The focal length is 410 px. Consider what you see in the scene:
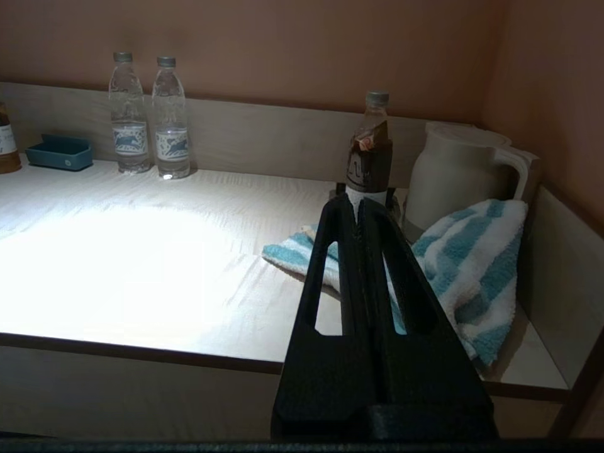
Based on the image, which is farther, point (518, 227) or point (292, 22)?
point (292, 22)

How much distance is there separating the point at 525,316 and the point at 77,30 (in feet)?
3.129

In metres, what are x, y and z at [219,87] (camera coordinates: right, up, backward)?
(-0.170, 0.287, -0.845)

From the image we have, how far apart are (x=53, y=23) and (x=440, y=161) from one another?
2.645 feet

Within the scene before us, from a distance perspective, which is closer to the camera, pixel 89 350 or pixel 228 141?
pixel 89 350

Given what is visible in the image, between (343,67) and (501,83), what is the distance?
29.4 cm

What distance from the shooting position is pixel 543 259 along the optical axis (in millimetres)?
471

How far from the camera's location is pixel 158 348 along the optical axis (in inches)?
17.02

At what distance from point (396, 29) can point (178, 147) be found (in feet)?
1.565

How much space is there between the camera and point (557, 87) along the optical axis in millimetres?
508

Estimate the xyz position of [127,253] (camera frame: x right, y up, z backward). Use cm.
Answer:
(-24.8, -3.9, -59.1)

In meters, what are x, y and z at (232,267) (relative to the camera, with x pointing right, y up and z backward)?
(-0.097, -0.057, -0.573)

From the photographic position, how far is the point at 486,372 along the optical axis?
414 millimetres

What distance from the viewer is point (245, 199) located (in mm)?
775

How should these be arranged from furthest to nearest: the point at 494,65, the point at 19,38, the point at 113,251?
the point at 19,38
the point at 494,65
the point at 113,251

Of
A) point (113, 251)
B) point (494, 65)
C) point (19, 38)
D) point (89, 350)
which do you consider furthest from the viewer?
point (19, 38)

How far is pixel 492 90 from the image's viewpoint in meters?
0.735

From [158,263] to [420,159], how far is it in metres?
0.403

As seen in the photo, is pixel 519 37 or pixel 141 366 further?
pixel 519 37

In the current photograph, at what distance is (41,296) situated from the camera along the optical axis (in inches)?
19.73

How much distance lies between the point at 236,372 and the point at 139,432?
0.158 meters

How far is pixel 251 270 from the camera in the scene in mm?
569

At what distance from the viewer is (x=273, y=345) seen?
0.442 meters
